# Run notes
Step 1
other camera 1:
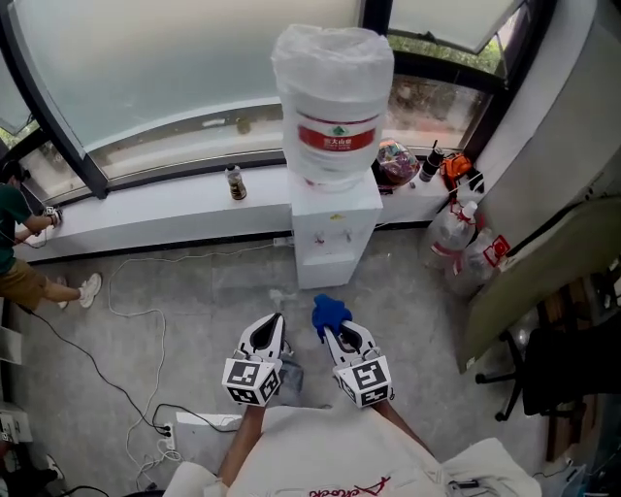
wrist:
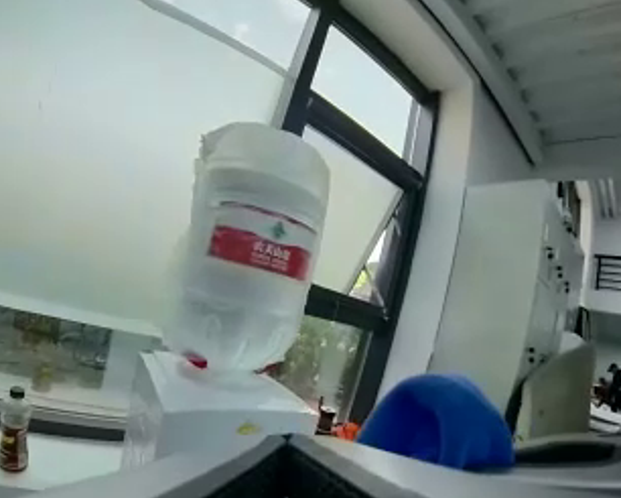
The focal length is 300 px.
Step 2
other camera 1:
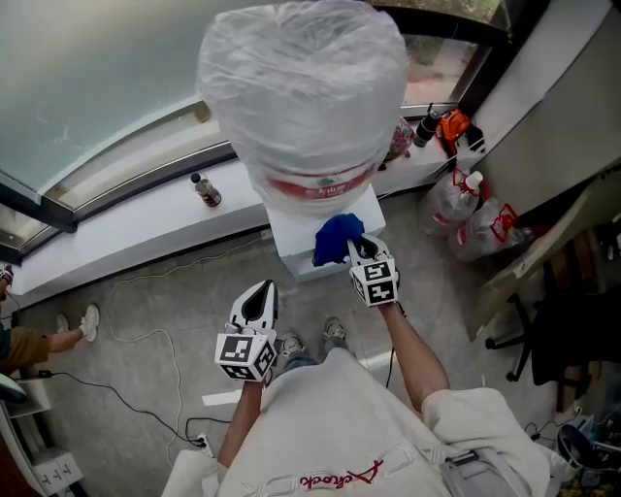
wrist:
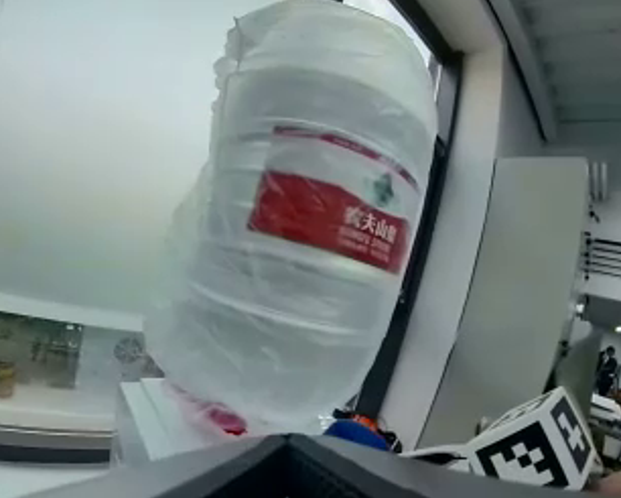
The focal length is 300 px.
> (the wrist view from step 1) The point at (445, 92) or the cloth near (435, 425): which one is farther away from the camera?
The point at (445, 92).
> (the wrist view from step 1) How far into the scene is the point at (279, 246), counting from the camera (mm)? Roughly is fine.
506 mm.
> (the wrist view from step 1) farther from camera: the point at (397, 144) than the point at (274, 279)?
Yes.
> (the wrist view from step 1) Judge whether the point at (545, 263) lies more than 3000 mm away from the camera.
No.
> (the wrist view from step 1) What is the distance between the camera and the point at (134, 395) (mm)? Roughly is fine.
523 mm.
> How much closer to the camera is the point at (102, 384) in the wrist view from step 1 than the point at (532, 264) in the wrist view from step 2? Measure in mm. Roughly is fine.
211 mm.
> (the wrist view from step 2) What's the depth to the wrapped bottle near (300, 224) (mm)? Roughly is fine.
253 mm.
